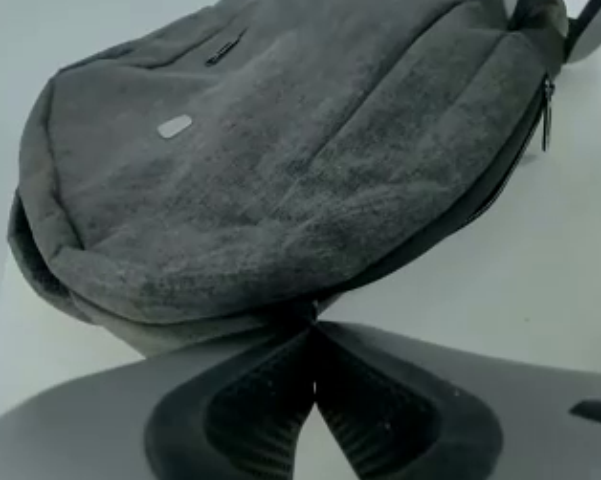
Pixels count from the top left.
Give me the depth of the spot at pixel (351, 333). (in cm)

Around 10.2 cm.

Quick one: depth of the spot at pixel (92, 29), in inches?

The camera is 11.6 in from the spot at pixel (92, 29).

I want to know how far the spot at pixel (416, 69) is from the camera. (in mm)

Its depth is about 129 mm.

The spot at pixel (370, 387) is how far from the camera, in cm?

Depth: 8.2 cm.

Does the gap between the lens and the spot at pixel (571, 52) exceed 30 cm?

No.

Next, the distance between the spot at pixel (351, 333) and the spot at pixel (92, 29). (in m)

Somewhere around 0.494 m.

